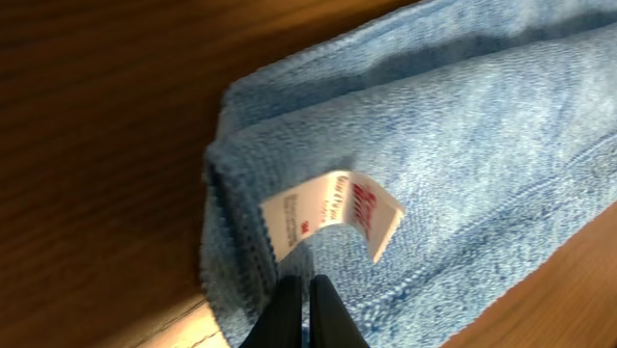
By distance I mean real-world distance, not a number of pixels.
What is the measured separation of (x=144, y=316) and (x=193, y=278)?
15 mm

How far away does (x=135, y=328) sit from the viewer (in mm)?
89

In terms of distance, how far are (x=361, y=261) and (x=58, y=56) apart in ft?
0.331

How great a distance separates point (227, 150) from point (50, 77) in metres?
0.042

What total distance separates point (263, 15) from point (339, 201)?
5.8cm

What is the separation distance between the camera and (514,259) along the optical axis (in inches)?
5.73

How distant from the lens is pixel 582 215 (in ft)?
0.544

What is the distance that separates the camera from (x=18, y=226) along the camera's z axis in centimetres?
7.5

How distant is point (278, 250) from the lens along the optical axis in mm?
95

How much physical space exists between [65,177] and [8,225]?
0.051ft

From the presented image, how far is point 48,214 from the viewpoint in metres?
0.077

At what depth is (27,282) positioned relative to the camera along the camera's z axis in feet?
0.252

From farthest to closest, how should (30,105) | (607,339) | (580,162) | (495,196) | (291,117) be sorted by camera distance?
(607,339), (580,162), (495,196), (291,117), (30,105)

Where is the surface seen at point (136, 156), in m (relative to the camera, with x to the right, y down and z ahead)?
(-0.043, -0.004, 0.084)

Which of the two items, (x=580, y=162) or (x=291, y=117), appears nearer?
(x=291, y=117)

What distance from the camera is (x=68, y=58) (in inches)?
2.93

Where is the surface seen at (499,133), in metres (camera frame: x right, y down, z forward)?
(0.076, -0.016, 0.134)

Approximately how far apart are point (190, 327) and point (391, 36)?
11.0 cm

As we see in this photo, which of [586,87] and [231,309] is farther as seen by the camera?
[586,87]

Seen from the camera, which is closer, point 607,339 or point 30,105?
point 30,105

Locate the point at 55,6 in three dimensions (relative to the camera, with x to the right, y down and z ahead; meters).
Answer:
(-0.056, -0.037, 0.072)

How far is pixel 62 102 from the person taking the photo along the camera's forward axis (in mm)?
75

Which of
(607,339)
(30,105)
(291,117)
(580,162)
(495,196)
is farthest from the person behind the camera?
(607,339)
